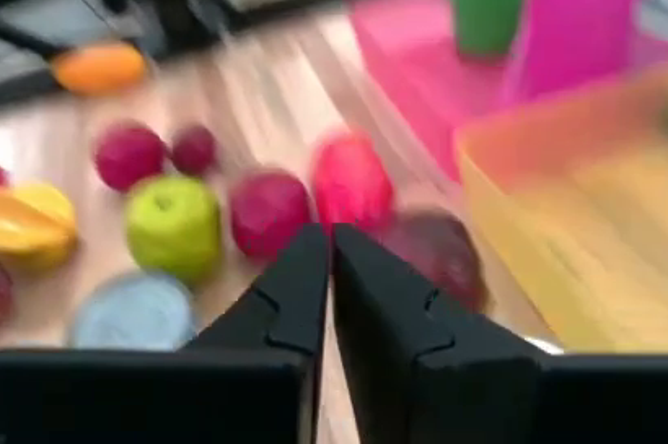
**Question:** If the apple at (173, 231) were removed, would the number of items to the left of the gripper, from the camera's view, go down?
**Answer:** yes

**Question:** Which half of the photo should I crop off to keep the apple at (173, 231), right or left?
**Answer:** right

